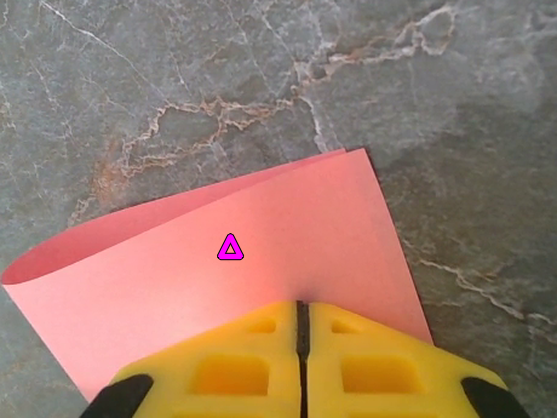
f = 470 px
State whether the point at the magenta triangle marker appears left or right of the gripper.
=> Left, I think.
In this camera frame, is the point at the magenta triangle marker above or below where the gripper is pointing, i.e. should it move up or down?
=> The gripper should go up.
